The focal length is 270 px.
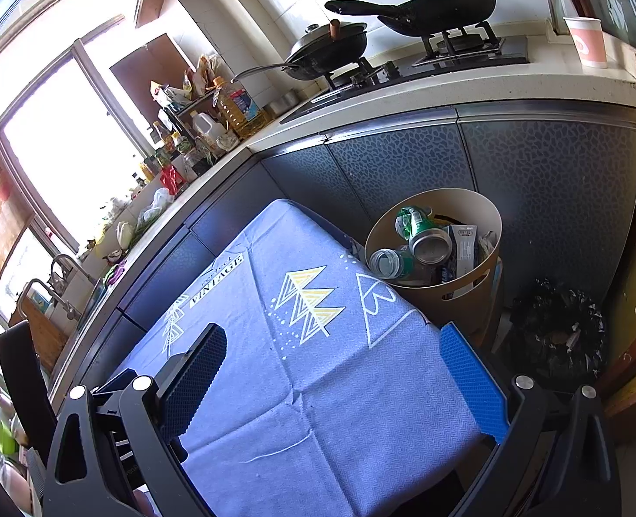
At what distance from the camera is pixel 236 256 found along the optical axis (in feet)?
1.91

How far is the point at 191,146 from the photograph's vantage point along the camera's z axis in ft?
3.63

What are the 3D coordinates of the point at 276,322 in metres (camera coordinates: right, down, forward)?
(-0.061, 0.092, 0.375)

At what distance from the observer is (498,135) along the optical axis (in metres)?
0.35

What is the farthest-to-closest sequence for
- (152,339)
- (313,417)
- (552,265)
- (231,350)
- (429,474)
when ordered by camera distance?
(152,339), (552,265), (231,350), (313,417), (429,474)

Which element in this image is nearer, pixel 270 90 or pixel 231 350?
pixel 231 350

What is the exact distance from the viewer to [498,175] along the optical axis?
415 millimetres

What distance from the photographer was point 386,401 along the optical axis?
226mm

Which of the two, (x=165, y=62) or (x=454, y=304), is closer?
(x=454, y=304)

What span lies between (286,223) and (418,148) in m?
0.32

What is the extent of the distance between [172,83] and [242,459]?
173.3 centimetres

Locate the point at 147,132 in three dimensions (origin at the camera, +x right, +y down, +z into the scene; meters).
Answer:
(-0.961, -0.693, 1.159)

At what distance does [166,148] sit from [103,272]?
72.7cm

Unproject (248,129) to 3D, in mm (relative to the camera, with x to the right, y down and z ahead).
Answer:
(-323, -584, 1095)

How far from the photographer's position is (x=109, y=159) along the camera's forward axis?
1.06 metres

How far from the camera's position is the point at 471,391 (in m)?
0.08

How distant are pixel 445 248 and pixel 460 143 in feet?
0.80

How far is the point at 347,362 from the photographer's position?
0.28 metres

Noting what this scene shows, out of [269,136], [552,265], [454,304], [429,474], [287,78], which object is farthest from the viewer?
[287,78]

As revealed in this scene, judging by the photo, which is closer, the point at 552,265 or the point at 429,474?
the point at 429,474

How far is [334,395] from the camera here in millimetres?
259

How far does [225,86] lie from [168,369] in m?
1.26

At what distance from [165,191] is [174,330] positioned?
2.837 ft
